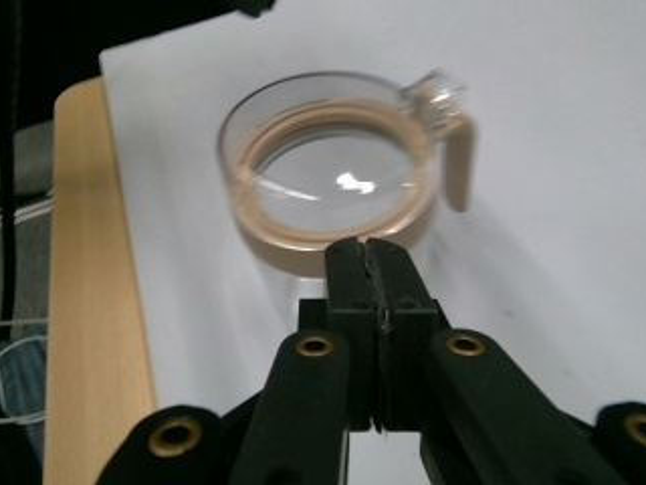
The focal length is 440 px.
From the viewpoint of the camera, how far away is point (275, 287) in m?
0.24

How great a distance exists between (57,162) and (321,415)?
0.39 meters

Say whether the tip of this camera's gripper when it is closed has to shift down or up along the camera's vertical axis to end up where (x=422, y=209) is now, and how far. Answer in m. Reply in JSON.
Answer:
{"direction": "up", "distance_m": 0.021}

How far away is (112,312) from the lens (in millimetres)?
266

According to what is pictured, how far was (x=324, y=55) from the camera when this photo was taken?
37.0 cm

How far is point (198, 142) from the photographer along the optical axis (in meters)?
0.32

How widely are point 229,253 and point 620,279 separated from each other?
211 millimetres

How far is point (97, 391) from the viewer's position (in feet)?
0.78

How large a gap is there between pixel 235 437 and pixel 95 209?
30.6 centimetres

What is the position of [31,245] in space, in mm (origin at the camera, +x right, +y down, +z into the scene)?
(-783, 8, 1169)

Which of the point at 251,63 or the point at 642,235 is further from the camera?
the point at 251,63

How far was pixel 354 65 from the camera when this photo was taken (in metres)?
0.36

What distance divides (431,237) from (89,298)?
21.3 centimetres

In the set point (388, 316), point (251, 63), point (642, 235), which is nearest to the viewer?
point (388, 316)

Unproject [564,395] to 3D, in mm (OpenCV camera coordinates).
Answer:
(107, 67, 192)

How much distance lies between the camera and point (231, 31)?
0.41 m

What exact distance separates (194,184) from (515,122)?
222 mm

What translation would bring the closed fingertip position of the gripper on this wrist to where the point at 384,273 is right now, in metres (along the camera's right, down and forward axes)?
(0.004, -0.002, -0.021)

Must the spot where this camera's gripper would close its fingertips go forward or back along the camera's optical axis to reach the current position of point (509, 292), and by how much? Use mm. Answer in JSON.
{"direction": "forward", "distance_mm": 111}

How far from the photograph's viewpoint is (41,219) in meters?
1.23

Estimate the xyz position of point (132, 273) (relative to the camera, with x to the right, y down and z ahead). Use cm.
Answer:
(-12.3, 2.0, 28.2)

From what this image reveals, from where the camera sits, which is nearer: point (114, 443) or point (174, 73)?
point (114, 443)

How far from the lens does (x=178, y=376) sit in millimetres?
220

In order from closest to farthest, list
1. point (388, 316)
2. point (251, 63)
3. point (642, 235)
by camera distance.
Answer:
point (388, 316)
point (642, 235)
point (251, 63)

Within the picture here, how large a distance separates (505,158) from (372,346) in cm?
23.6

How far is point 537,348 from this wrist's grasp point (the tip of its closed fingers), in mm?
137

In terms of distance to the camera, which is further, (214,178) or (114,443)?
(214,178)
